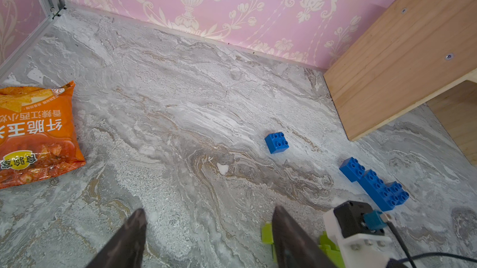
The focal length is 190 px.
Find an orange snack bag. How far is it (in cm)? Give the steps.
Location: (21, 142)
Endpoints: (3, 88), (16, 185)
Apparent size = √((16 − 3)² + (185 − 88)²) = 98 px
Physical size ≈ 12.4 cm
Depth = focal length × physical size ÷ apparent size = 190 × 12.4 ÷ 98 = 24.0 cm
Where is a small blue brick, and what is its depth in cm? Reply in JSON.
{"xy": [352, 169], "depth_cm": 37.6}
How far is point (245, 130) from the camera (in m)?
0.39
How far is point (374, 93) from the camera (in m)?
0.40
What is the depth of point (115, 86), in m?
0.36
